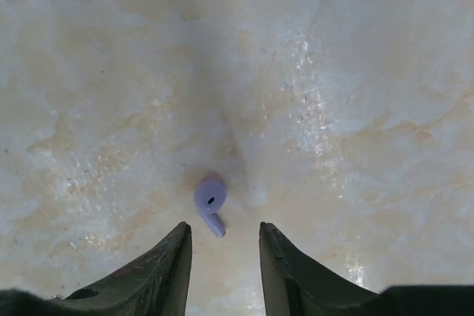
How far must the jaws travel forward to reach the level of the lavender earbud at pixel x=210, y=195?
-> 0.9 in
